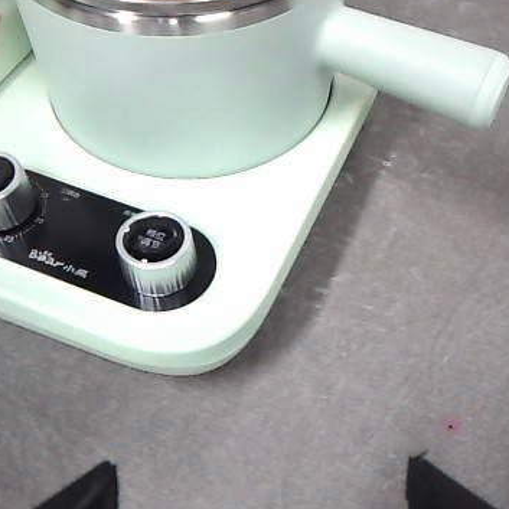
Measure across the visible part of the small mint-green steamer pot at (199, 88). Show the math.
Actual span ≈ 20.8 cm
Edges: (45, 79), (508, 79)
Apparent span = 508 - 45 = 463 px
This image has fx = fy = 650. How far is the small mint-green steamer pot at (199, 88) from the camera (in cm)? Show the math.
Depth = focal length · actual span / apparent span = 650 · 20.8 / 463 = 29.2 cm
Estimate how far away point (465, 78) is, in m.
0.268
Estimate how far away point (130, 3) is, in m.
0.249
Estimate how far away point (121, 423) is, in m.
0.313
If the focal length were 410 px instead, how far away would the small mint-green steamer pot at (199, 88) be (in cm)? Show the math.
Depth = focal length · actual span / apparent span = 410 · 20.8 / 463 = 18.4 cm
